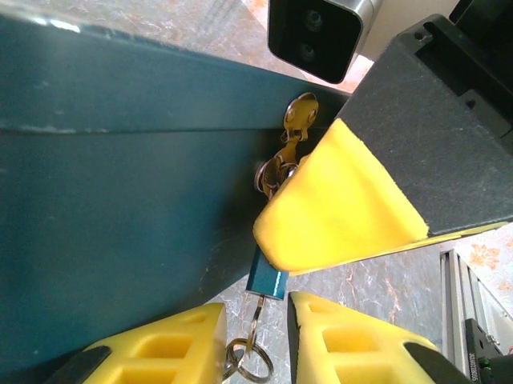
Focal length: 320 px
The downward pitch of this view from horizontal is 33 deg.
